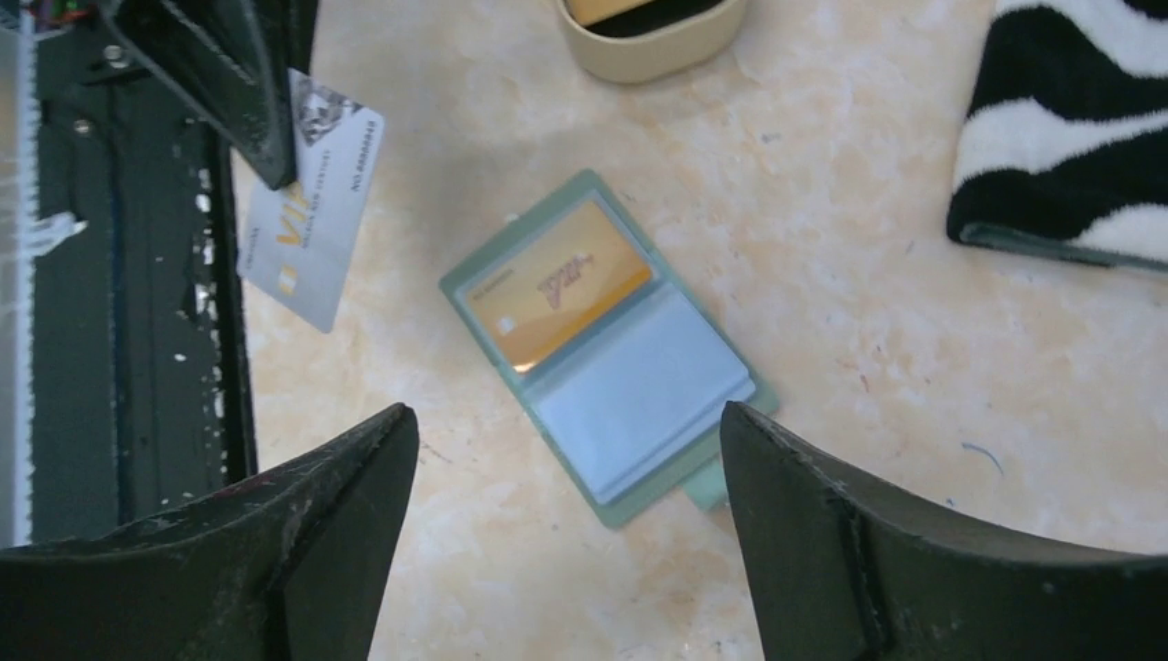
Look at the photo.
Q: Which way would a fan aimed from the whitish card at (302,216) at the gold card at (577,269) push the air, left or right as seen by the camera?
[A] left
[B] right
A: B
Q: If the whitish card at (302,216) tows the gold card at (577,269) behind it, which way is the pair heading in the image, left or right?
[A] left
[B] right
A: A
